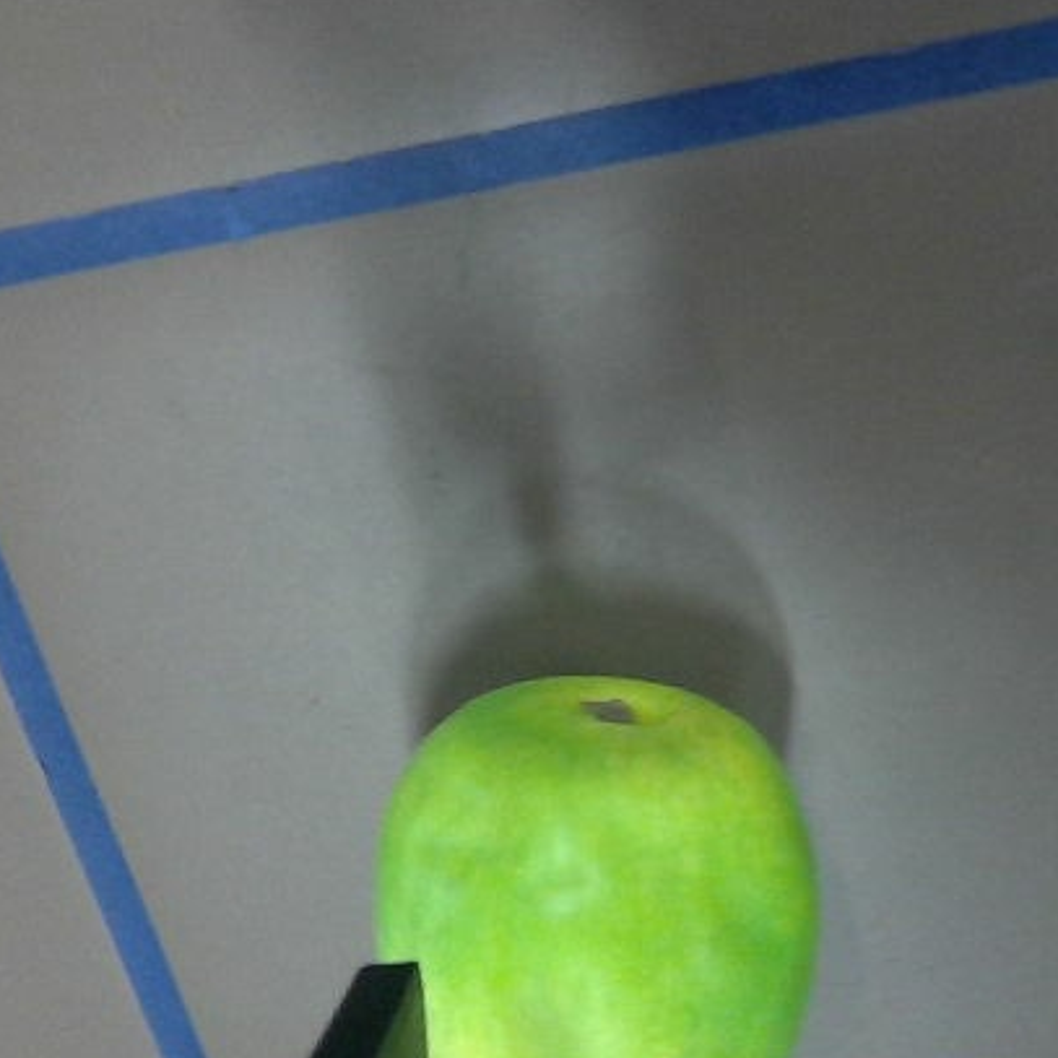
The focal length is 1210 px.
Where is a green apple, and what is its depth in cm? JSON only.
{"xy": [599, 877], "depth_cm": 19.6}
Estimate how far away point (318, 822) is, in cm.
25.5
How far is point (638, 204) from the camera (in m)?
0.216
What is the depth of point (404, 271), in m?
0.219
